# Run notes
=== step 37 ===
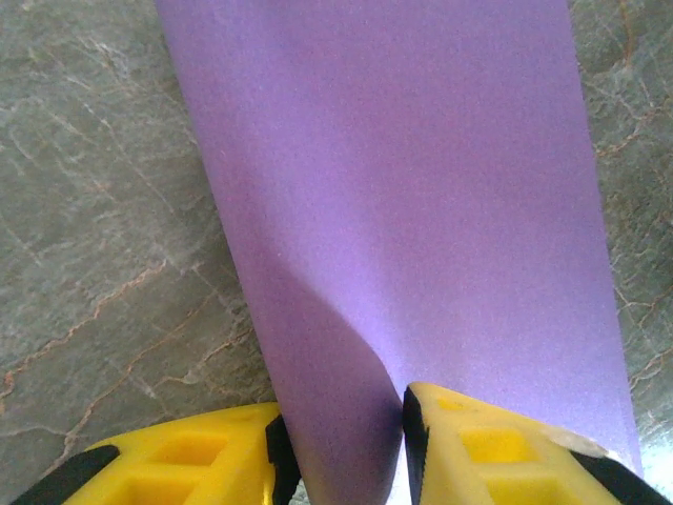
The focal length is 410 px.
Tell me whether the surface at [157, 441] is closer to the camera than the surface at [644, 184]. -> yes
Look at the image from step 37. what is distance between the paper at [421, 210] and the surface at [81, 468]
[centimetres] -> 7.7
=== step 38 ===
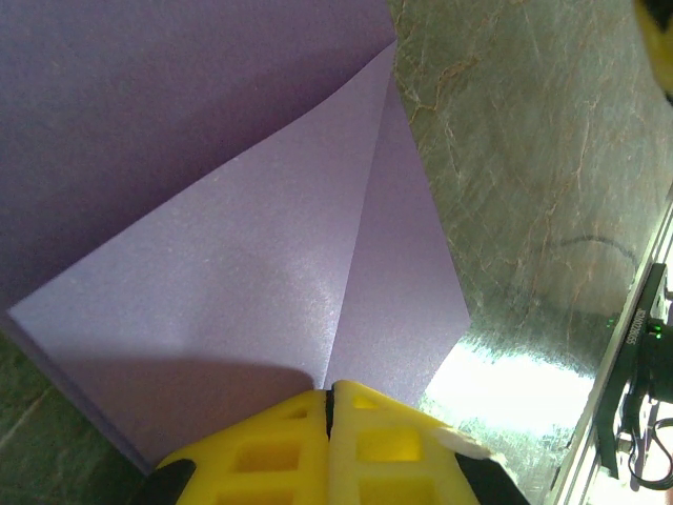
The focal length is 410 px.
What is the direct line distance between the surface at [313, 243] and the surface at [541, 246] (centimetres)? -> 13.8
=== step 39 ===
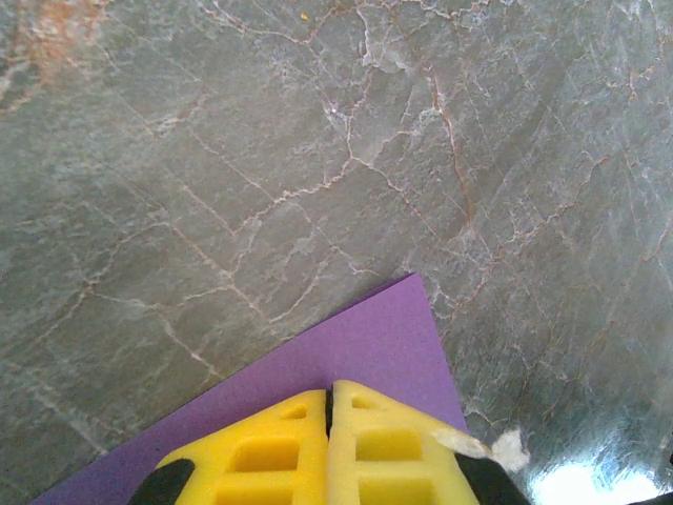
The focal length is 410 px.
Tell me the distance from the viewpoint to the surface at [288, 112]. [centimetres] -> 8.8
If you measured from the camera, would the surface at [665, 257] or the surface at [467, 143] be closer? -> surface at [467, 143]
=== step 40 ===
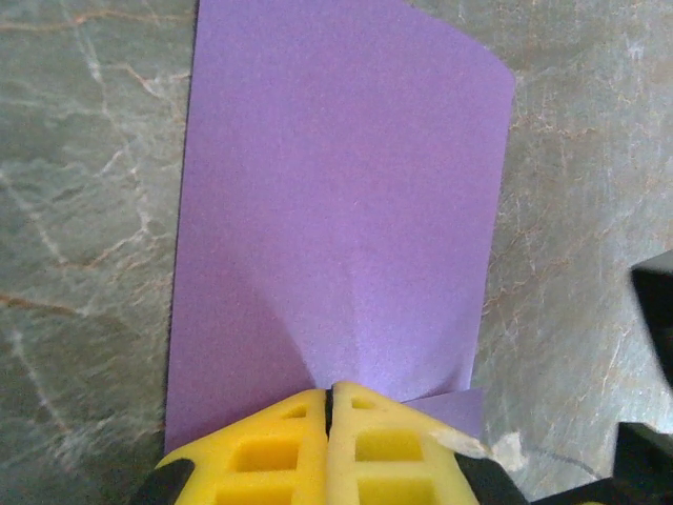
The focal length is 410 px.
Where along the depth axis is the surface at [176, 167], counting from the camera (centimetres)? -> 6.7
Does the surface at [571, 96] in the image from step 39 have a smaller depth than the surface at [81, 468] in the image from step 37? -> no
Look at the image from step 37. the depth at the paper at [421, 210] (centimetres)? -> 9.2
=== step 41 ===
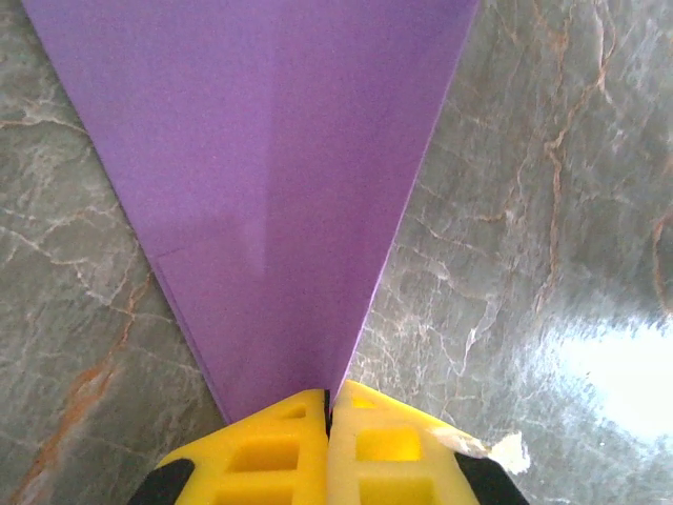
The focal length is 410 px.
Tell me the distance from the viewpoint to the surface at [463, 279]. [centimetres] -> 12.6
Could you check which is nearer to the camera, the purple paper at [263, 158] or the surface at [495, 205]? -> purple paper at [263, 158]
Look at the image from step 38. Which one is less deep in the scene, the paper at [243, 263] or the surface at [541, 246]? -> paper at [243, 263]
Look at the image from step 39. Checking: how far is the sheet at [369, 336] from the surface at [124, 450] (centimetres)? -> 5.5
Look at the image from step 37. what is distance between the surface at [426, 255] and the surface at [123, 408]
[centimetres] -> 7.1
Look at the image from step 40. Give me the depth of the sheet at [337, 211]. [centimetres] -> 9.0
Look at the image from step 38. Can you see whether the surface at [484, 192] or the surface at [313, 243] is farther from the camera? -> surface at [484, 192]
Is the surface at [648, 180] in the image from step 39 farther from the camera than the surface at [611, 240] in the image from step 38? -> no
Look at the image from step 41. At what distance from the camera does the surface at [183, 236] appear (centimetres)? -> 9.3
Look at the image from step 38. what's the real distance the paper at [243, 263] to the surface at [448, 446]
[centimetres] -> 4.6
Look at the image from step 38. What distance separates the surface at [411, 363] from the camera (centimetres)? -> 12.0
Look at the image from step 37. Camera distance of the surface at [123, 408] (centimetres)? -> 8.3
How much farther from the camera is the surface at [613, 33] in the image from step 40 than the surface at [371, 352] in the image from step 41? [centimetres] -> 8.6
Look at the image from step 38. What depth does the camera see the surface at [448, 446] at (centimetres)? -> 6.4
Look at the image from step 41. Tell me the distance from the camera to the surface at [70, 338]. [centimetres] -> 8.3
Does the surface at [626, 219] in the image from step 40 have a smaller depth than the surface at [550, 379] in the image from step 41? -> no
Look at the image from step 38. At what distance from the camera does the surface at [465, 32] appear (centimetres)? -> 12.7
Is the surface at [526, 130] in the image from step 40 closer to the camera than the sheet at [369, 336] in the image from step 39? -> no
